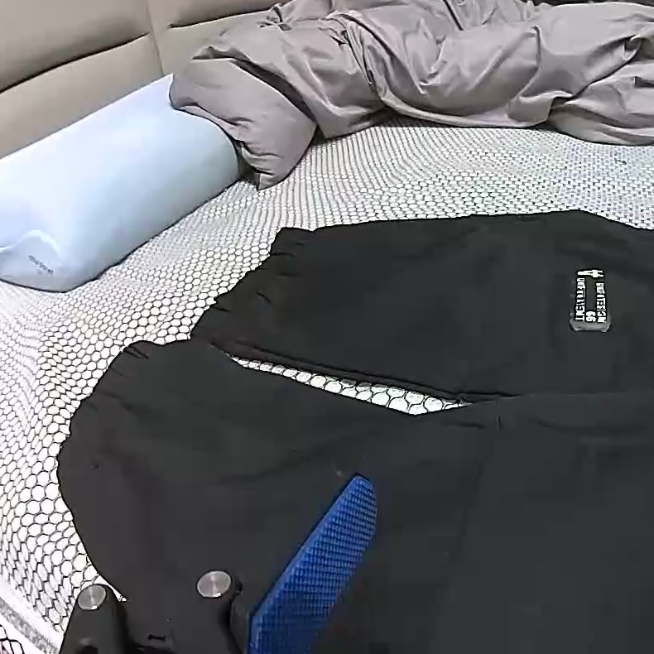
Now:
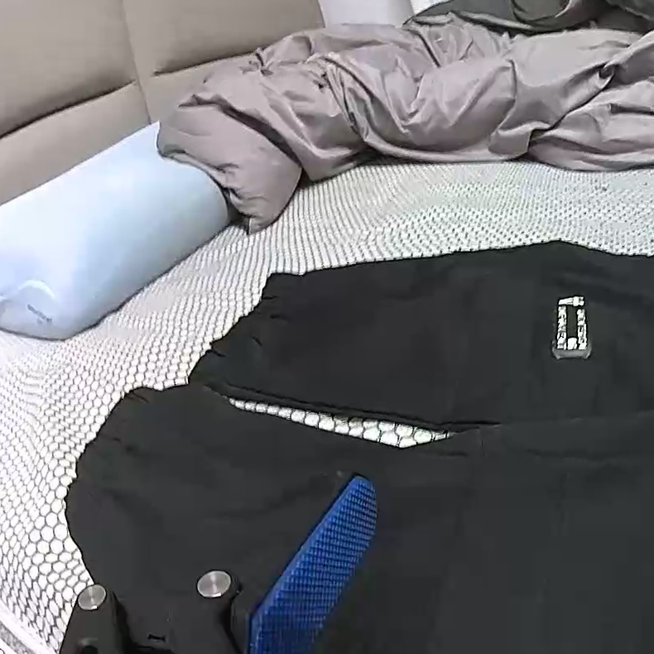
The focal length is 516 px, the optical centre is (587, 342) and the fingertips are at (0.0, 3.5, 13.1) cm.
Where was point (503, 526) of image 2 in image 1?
[517, 503]
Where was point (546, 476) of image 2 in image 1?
[560, 452]
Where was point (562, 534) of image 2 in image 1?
[578, 515]
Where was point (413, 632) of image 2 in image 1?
[416, 618]
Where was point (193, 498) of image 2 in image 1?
[192, 461]
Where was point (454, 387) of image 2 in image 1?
[468, 354]
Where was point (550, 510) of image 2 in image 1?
[566, 489]
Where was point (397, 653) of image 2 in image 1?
[399, 640]
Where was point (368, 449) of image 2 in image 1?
[377, 414]
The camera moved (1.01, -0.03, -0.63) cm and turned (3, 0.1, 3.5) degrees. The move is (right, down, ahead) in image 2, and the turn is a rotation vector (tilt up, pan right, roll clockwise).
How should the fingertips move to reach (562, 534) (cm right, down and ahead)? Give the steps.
Same point in image 1: (578, 515)
Lens distortion: too large to triangulate
Estimated depth ≈ 19.2 cm
Right of the camera ≈ -1.0 cm
Down from the camera ≈ 7.5 cm
Offset = (right, down, depth) − fingertips = (-1.0, 7.5, 19.2) − (0.0, 3.5, 13.1) = (-1.0, 4.0, 6.1) cm
Between the fingers? no
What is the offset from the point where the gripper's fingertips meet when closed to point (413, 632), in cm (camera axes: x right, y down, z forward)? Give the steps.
Same point in image 1: (416, 618)
Lens distortion: too large to triangulate
Estimated depth ≈ 15.3 cm
Right of the camera ≈ -6.1 cm
Down from the camera ≈ 10.2 cm
Offset = (right, down, depth) − fingertips = (-6.1, 10.2, 15.3) − (0.0, 3.5, 13.1) = (-6.1, 6.7, 2.2) cm
Between the fingers? no
